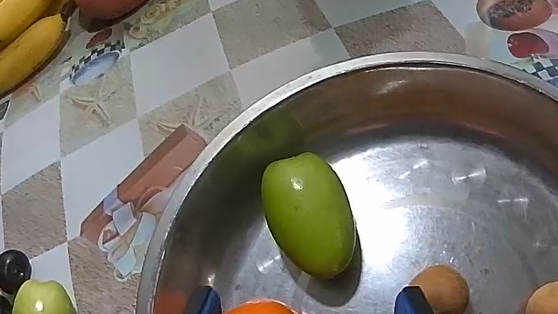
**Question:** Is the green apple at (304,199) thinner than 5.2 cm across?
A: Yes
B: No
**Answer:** A

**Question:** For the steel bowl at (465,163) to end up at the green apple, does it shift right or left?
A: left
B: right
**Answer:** A

